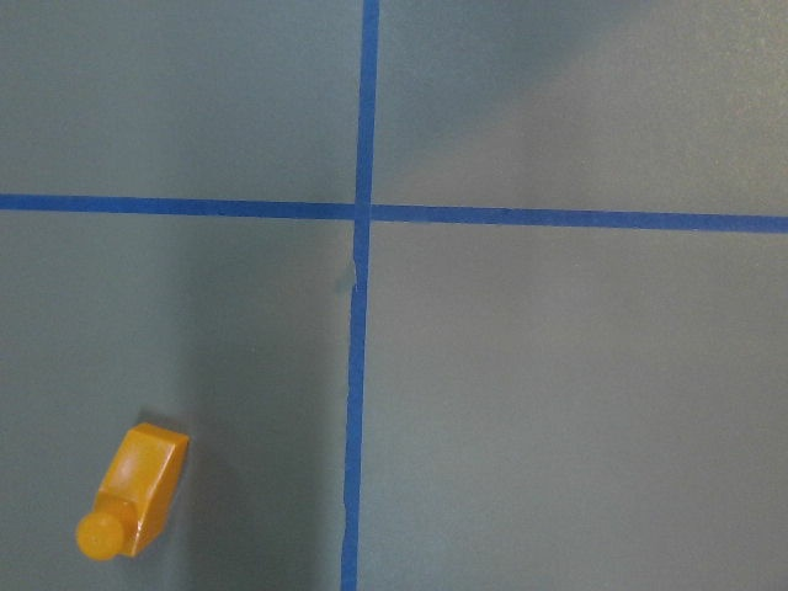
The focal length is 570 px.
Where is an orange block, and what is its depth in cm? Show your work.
Location: (136, 493)
Edge pixels: (104, 478), (168, 512)
Size in the image = √((168 - 104)² + (512 - 478)²) = 72 px
True size ≈ 4.4 cm
Depth = focal length × true size / size in the image = 570 × 4.4 / 72 = 34.8 cm
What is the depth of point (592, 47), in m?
0.344
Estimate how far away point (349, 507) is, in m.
0.350
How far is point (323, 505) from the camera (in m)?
0.351
